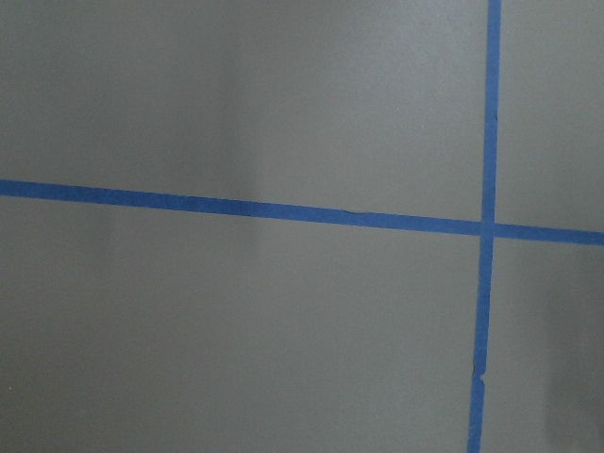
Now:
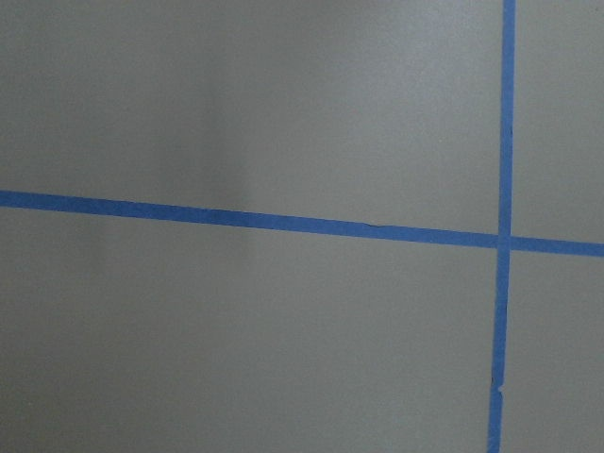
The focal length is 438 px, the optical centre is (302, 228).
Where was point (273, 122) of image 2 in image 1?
[252, 107]
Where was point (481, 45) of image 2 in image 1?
[466, 28]
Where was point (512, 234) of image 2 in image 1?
[496, 221]
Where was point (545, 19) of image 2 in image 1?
[533, 1]
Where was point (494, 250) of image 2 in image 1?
[478, 237]
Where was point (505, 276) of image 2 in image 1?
[488, 263]
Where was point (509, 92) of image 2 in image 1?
[494, 77]
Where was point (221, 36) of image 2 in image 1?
[198, 19]
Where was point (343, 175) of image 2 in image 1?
[324, 161]
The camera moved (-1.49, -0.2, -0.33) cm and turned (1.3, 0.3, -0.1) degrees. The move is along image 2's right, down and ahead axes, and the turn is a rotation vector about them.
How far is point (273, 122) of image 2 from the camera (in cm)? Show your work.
Same point in image 1: (252, 107)
Lens distortion: small
Without the rotation = (252, 107) rotated by (-1.3, -0.3, 0.1) degrees = (250, 117)
Shift in x = 250 - 273 = -23 px
Pixels from centre = 250 - 302 = -52 px
Depth = (focal length * move right - pixels from centre * move ahead) / shift = (438 * (-1.49) - (-52) * (-0.33)) / (-23) = (-652.62 - 17.16) / (-23) = -669.78 / (-23) = 29.1 cm
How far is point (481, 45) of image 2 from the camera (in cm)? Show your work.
Same point in image 1: (466, 28)
Lens distortion: small
Without the rotation = (466, 28) rotated by (-1.3, -0.3, 0.1) degrees = (462, 41)
Shift in x = 462 - 481 = -19 px
Pixels from centre = 462 - 302 = 160 px
Depth = (focal length * move right - pixels from centre * move ahead) / shift = (438 * (-1.49) - 160 * (-0.33)) / (-19) = (-652.62 - (-52.8)) / (-19) = -599.82 / (-19) = 31.6 cm
